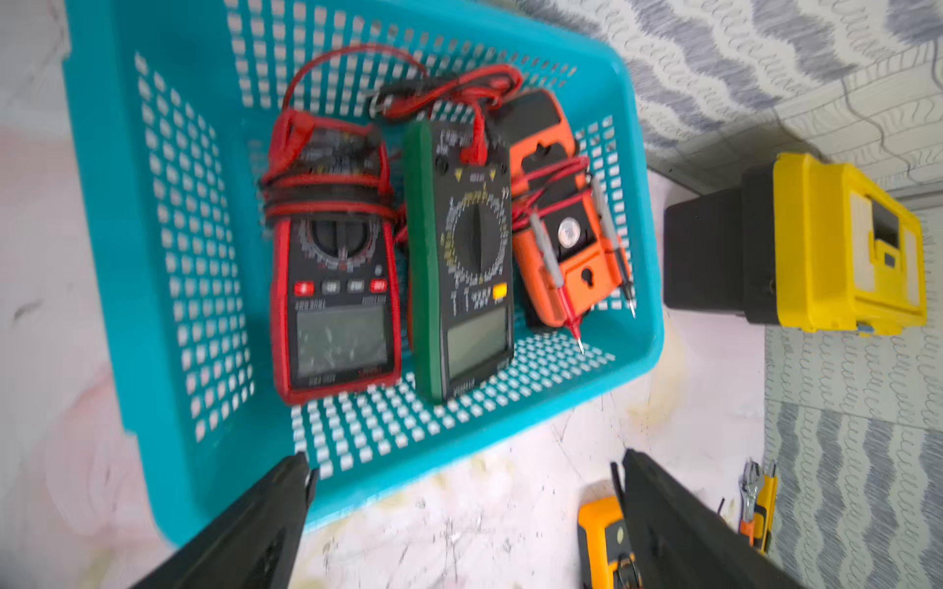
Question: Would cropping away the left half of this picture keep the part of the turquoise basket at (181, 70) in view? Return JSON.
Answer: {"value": "no"}

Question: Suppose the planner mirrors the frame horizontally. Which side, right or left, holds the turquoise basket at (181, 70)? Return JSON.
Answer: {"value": "right"}

